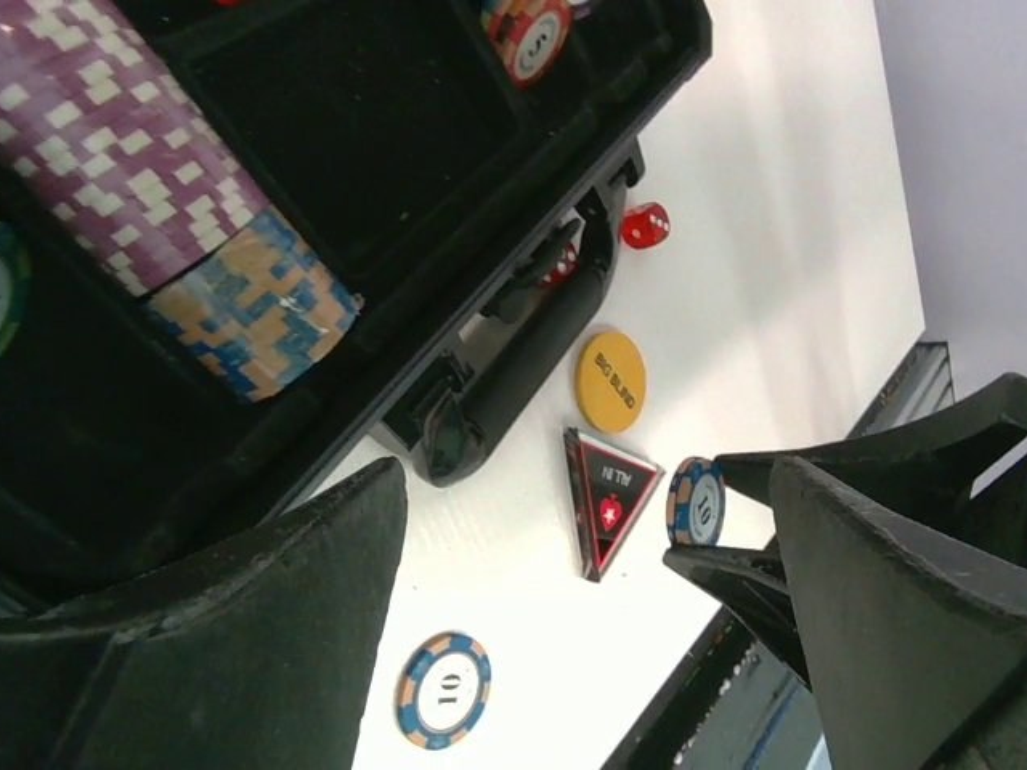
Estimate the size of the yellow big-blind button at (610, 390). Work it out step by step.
Physical size ~ 4.6 cm
Opposite edges: (610, 332), (610, 432)
Size in the image = 432 - 332 = 100 px
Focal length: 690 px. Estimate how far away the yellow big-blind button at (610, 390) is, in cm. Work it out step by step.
Depth = focal length * physical size / size in the image = 690 * 4.6 / 100 = 31.7 cm
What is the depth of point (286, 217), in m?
0.19
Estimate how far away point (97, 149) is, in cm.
13.9
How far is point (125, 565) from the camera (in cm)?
14.6
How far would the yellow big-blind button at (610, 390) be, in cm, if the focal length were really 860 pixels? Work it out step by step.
Depth = focal length * physical size / size in the image = 860 * 4.6 / 100 = 39.6 cm
